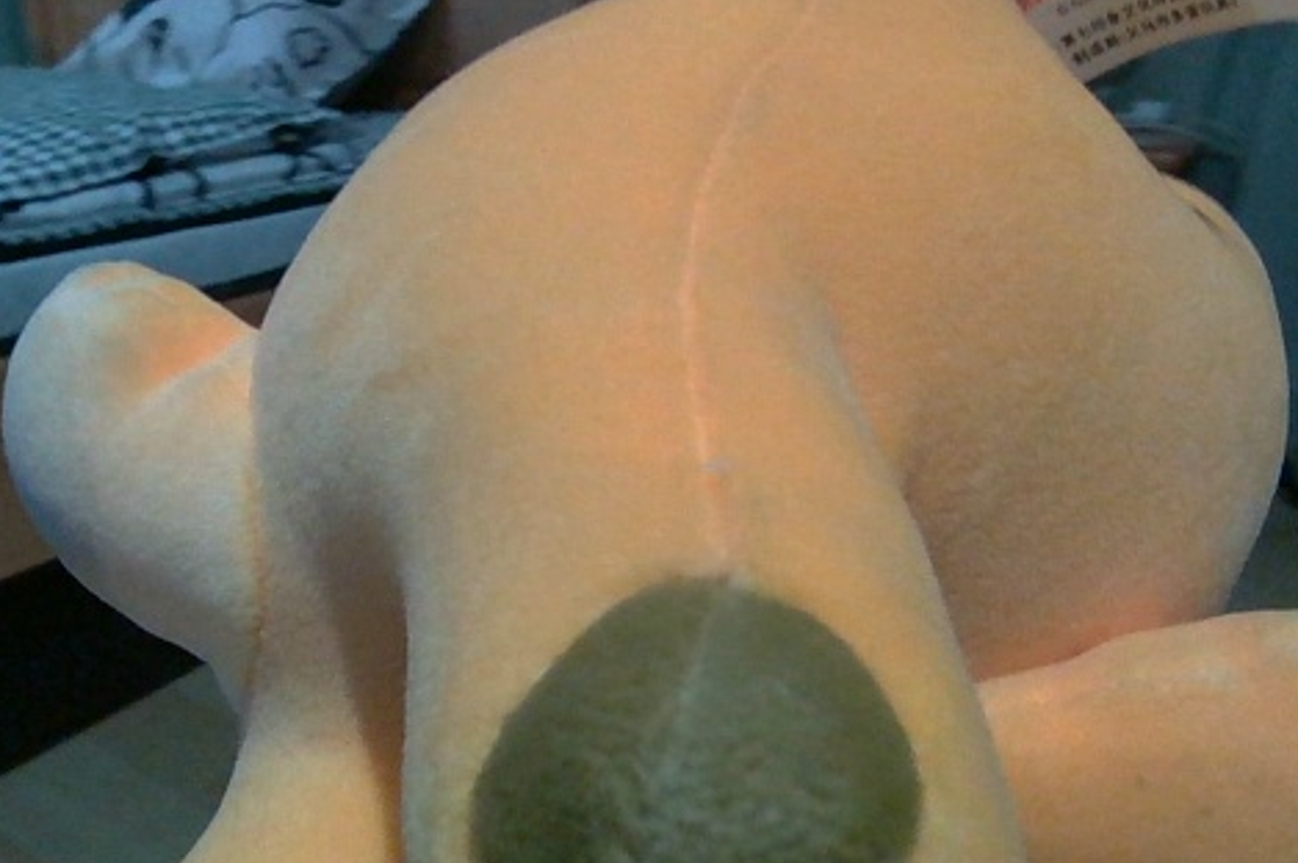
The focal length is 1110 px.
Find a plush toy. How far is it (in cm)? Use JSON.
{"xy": [762, 377], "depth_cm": 7.7}
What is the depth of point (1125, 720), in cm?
9.8
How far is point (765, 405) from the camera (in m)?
0.075
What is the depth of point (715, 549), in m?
0.070
